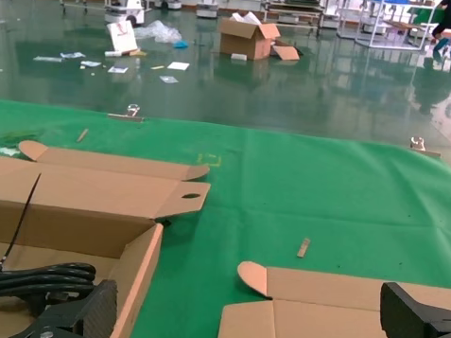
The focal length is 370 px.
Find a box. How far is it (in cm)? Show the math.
Pixel: (247, 39)
Edges: (220, 37), (270, 42)
Span in the image = √((270 - 220)² + (42 - 37)²) = 50 px
Real span ≈ 55.0 cm
Distance from the camera = focal length × real span / span in the image = 370 × 55.0 / 50 = 407.0 cm
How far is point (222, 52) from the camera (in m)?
4.237
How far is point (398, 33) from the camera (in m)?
5.110
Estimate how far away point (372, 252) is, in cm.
44.5
